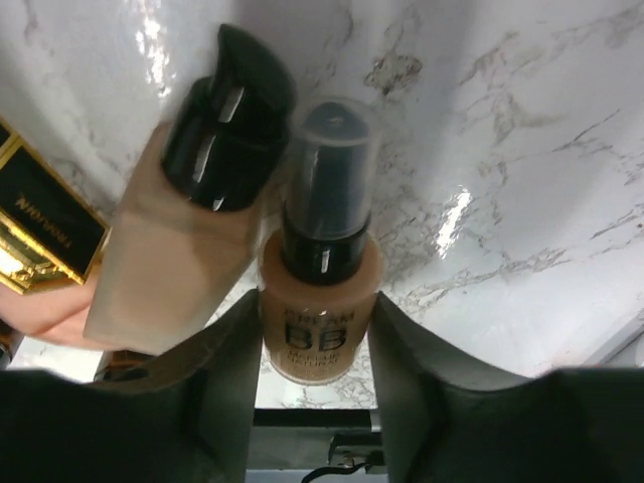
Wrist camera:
> Width of the beige foundation bottle at pixel (188, 213) greater than 66 millimetres?
No.
> What's the depth to the beige foundation bottle at pixel (188, 213)? Report lengths in millimetres.
85
